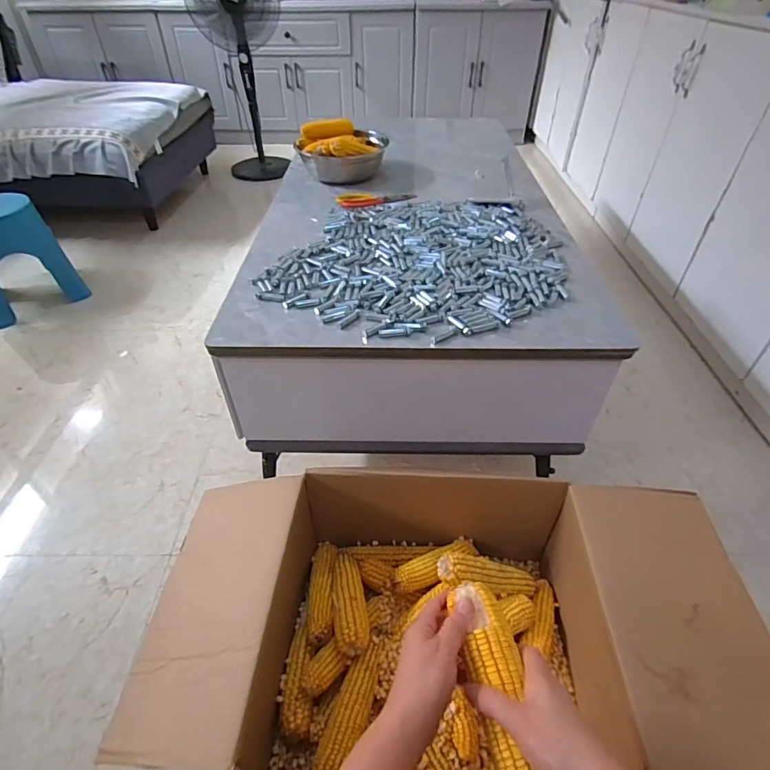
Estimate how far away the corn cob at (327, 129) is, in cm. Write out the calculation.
Endpoints: (300, 133), (353, 124)
Physical size ≈ 14.7 cm
Size in pixels = √((353 − 300)² + (133 − 124)²) = 54 px
Focal length ≈ 460 px
Distance from the camera = focal length × physical size ÷ size in pixels = 460 × 14.7 ÷ 54 = 125.2 cm
